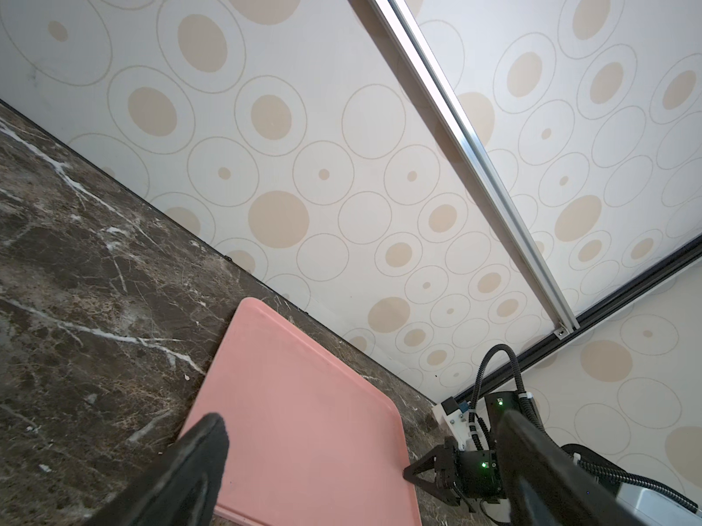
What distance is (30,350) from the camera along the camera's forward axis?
0.23 m

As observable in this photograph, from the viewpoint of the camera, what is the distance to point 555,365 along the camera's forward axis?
801 mm

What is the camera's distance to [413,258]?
625 mm

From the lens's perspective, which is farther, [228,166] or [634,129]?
[634,129]

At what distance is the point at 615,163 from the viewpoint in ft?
1.86

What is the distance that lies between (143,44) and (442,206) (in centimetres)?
50.4

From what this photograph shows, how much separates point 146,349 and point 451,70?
0.53 metres

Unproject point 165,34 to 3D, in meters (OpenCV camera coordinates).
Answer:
(-0.233, -0.269, 0.377)

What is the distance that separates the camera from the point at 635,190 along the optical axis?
610 mm

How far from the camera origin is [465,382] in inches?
34.97

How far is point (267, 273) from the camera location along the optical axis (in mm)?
580

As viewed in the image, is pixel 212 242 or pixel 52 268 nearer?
pixel 52 268

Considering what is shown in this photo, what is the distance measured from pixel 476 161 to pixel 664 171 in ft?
1.51

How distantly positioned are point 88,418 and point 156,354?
77mm

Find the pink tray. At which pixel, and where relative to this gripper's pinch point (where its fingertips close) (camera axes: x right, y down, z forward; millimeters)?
[297,409], offset (-76, 139, 316)

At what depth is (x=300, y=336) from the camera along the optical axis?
51.9cm

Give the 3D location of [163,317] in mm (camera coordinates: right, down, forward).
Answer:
(-213, 58, 344)

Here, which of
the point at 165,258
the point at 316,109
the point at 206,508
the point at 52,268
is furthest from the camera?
the point at 316,109
